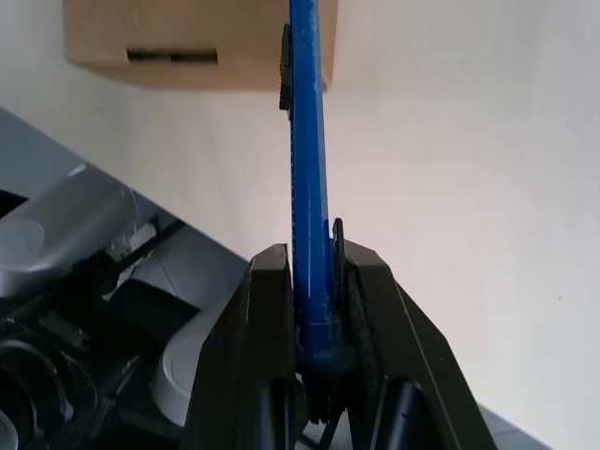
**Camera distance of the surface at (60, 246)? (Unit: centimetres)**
Approximately 36.6 cm.

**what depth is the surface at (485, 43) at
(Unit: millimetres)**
Approximately 176 mm.

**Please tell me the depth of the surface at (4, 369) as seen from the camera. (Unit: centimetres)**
Approximately 26.6 cm.

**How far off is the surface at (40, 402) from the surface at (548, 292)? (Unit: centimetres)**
Approximately 32.9 cm.

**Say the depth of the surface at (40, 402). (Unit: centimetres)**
Approximately 27.3 cm.

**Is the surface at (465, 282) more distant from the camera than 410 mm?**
Nope.

